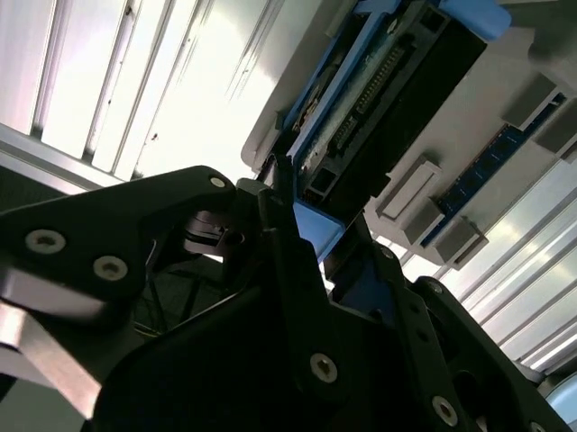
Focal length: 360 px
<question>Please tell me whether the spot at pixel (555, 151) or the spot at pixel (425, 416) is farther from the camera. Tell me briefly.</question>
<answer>I'd go with the spot at pixel (555, 151).</answer>
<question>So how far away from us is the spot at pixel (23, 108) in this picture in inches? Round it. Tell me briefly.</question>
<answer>10 inches.</answer>
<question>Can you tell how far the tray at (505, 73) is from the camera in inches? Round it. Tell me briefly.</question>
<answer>It's roughly 9 inches from the lens.</answer>
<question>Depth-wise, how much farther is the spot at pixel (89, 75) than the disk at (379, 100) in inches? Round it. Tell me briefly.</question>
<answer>Depth difference is 6 inches.</answer>
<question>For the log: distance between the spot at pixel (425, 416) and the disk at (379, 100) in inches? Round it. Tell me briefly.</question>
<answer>Somewhere around 3 inches.</answer>
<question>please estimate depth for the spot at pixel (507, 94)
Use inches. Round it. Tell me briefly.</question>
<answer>10 inches.</answer>
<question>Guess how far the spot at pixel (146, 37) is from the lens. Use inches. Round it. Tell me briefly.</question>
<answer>Its depth is about 9 inches.</answer>
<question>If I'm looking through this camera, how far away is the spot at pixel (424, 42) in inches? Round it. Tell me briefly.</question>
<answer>Depth: 4 inches.</answer>
